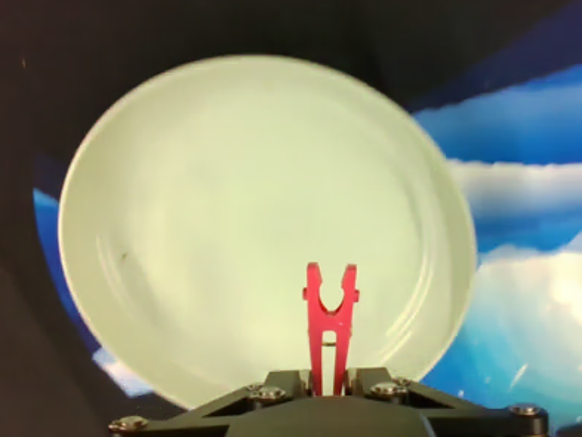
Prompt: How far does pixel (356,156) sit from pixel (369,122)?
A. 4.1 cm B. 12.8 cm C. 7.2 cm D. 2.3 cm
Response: D

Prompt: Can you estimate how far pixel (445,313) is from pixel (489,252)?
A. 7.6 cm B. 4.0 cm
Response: B

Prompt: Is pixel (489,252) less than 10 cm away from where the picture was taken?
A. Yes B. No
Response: B

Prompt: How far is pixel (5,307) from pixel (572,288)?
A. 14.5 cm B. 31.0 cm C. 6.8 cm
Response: B

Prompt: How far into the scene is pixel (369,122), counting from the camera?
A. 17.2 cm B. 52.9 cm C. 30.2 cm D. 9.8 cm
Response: C

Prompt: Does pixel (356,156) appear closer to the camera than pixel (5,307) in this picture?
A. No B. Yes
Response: B

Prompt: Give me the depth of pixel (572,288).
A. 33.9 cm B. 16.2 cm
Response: A

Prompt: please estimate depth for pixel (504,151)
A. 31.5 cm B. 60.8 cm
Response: A

